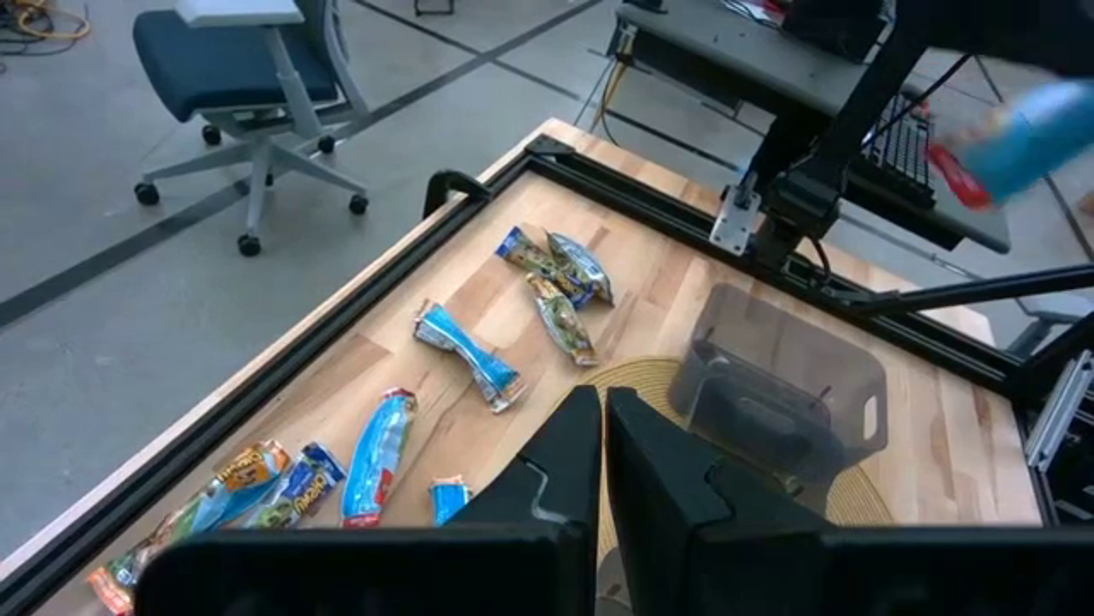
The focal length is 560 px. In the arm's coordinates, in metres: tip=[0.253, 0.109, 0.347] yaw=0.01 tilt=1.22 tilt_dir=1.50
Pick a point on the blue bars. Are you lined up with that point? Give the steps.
Blue bars: at (462, 349)
Going straight down, the gripper lands: below the image
Offset right in the image ≈ -0.033 m
Offset up in the image ≈ 0.302 m
Image right, in the arm's axes = (cos(yaw), sin(yaw)) = (cos(0.01), sin(0.01)) = (1.000, 0.010)
Image up, in the arm's axes = (-sin(yaw), cos(yaw)) = (-0.010, 1.000)
Move = offset right · image right + offset up · image up = -0.033 · (1.000, 0.010) + 0.302 · (-0.010, 1.000) = (-0.036, 0.302) m
Target = tip + move = (0.253, 0.109) + (-0.036, 0.302) = (0.217, 0.411) m
Length of the move = √((-0.036)² + 0.302²) = 0.304 m
Lined up (within 0.02 m)? 0.304 ≥ 0.02, so no
